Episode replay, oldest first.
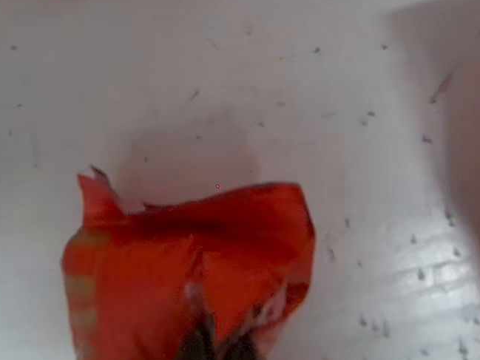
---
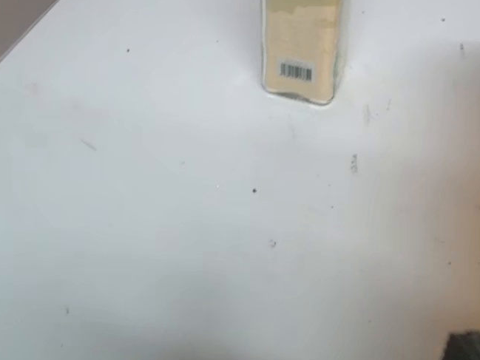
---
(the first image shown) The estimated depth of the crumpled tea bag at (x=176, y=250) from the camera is 10 cm.
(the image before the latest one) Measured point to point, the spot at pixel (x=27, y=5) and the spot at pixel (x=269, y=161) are 7 cm apart.
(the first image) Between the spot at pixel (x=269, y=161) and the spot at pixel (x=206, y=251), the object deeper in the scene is the spot at pixel (x=269, y=161).
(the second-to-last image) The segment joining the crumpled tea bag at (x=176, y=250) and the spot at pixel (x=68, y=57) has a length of 5 cm.
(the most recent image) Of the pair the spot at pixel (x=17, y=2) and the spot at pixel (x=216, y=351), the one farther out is the spot at pixel (x=17, y=2).
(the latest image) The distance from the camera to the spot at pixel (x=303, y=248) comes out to 23 cm.
